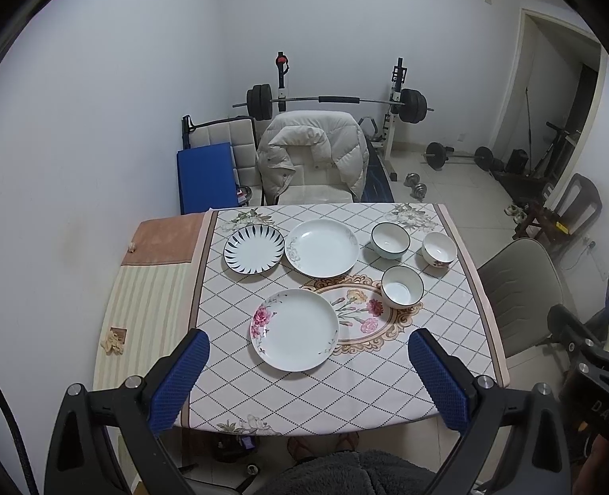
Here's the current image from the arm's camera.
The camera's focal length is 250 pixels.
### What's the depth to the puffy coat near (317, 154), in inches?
45.9in.

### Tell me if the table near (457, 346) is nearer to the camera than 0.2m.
No.

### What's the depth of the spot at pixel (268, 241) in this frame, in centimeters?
69.9cm.

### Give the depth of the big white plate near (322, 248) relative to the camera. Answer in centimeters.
67.7cm.

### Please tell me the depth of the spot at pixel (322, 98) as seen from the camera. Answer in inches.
64.6in.

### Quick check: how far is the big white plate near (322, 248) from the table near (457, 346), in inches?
18.0in.

